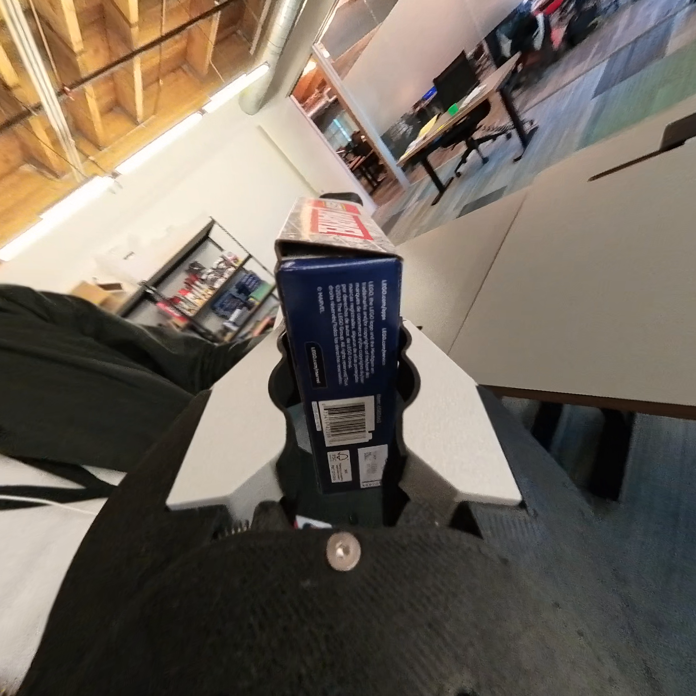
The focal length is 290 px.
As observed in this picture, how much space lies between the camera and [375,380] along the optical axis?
0.123 meters

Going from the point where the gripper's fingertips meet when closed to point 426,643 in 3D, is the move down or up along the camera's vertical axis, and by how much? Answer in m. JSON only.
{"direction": "down", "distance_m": 0.054}

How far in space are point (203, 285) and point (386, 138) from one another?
3672 millimetres

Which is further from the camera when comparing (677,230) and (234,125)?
(234,125)

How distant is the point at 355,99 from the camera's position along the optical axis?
4433mm

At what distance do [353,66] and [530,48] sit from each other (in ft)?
7.636

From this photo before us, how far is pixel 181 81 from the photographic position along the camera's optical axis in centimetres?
407.5

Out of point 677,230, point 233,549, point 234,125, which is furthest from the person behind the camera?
point 234,125

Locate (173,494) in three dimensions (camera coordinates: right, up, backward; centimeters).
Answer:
(-3.8, -3.2, -6.3)

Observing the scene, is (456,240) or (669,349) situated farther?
(456,240)

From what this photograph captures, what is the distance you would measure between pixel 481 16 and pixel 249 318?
4.308 meters

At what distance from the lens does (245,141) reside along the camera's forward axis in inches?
179.28

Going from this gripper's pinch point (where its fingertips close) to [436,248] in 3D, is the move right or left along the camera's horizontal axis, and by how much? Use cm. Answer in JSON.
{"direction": "right", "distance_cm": 34.0}

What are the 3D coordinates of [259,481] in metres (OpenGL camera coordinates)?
(-0.020, -0.031, -0.067)

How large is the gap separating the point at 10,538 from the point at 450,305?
849mm

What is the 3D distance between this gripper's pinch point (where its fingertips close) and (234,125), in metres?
5.760

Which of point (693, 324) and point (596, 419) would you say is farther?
point (596, 419)

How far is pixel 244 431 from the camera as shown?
7.7 centimetres

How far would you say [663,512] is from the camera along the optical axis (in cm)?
79.1

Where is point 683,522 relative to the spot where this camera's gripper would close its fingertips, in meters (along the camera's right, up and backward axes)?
(0.871, -0.466, -0.603)

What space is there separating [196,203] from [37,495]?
4.920 meters

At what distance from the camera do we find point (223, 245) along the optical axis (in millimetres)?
4380

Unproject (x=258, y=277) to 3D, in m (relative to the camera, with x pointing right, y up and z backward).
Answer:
(-1.283, 1.007, -4.191)

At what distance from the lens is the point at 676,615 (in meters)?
0.678

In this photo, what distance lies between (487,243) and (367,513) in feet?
2.806

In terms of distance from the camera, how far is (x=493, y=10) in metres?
3.072

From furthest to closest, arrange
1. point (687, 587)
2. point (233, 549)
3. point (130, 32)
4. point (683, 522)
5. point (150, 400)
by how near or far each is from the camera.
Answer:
1. point (130, 32)
2. point (683, 522)
3. point (687, 587)
4. point (150, 400)
5. point (233, 549)
